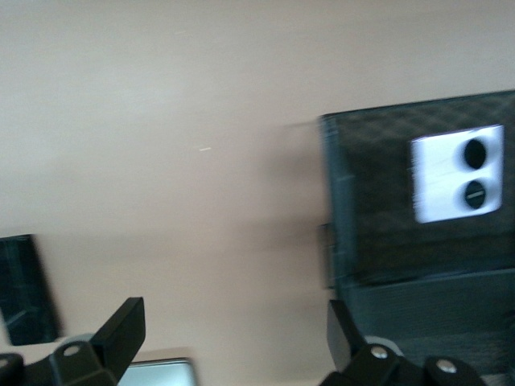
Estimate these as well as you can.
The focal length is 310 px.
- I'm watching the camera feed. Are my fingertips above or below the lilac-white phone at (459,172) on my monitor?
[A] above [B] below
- B
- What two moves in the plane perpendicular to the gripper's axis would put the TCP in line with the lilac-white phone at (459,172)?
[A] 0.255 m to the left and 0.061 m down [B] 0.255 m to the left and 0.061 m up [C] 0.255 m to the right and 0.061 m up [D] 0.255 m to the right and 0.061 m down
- C
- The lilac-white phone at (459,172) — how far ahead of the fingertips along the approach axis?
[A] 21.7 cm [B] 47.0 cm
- A
